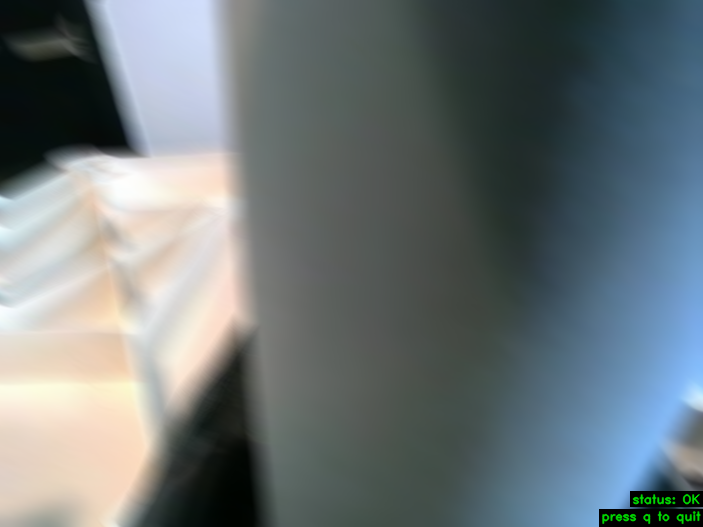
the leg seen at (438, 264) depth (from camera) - 2.1 inches.
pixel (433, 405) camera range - 2.4 inches.
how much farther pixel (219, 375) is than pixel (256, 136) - 0.8 inches.
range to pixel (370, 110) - 2.0 inches.
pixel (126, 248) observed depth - 10.6 inches.
